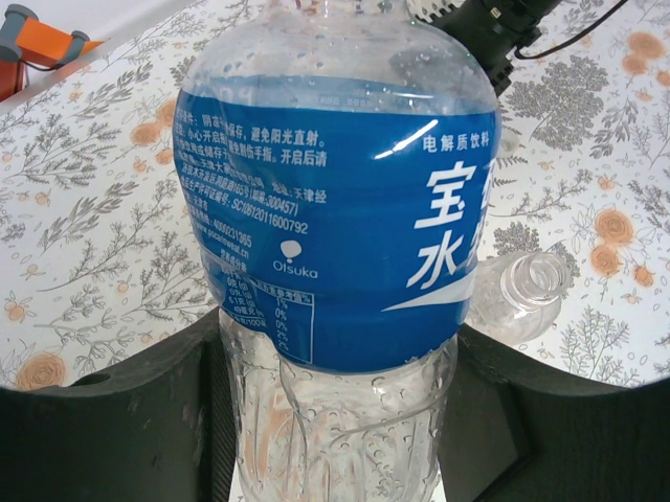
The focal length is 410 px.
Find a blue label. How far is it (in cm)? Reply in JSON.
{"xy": [338, 220], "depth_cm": 6.0}
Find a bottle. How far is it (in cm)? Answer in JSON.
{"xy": [336, 131], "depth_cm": 5.6}
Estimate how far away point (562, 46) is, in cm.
50.3
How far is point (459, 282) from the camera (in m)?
0.076
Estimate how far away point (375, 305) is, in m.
0.069
